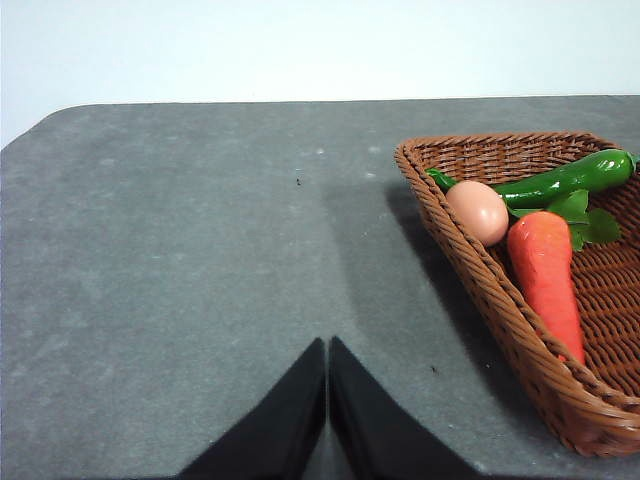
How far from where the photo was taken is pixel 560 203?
1.120ft

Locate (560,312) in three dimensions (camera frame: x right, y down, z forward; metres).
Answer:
(0.129, 0.040, 0.254)

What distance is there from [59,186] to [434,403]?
41.7cm

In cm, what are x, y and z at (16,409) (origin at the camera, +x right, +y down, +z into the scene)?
(-16.8, 9.1, 24.5)

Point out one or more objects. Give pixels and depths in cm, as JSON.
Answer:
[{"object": "pinkish round fruit", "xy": [479, 210], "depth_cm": 33.1}, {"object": "green pepper", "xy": [560, 178], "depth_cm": 37.5}, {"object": "carrot", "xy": [546, 281], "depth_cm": 27.2}, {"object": "brown wicker basket", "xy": [479, 271], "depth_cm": 24.7}]

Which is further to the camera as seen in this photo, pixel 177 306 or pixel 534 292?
pixel 177 306

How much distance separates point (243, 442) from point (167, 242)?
329mm

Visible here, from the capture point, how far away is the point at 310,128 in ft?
2.01

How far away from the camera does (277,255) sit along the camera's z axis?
1.203 feet

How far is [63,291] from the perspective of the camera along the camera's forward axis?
1.071ft

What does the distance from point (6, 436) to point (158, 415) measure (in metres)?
0.07

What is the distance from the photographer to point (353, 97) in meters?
0.71

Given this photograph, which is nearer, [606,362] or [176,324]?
[606,362]

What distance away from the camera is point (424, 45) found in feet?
2.24

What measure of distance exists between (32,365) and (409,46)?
2.051 feet

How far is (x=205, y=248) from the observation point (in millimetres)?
374

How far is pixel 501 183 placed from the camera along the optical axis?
394 millimetres
